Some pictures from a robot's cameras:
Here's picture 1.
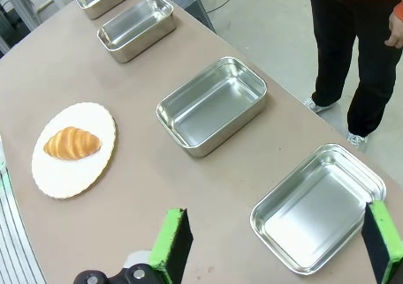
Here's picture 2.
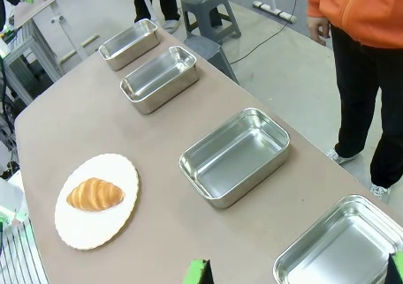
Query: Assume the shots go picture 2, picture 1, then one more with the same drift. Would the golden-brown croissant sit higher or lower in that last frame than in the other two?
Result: higher
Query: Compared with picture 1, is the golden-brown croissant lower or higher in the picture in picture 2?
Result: lower
